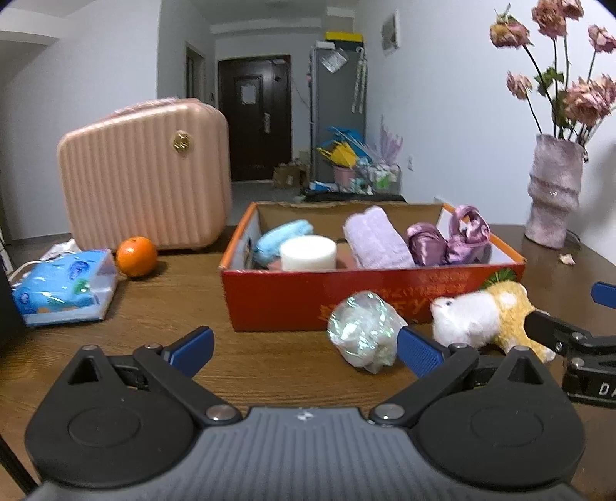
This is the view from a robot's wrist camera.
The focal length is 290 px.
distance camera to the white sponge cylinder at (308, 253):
29.9cm
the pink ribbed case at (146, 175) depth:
37.6cm
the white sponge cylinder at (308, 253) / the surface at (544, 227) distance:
54.9cm
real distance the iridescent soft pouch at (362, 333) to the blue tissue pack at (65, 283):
33.6cm
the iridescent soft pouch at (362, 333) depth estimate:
20.8cm
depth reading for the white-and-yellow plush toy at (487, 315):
22.0cm
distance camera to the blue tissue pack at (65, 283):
25.6cm
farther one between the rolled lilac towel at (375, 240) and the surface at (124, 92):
the surface at (124, 92)
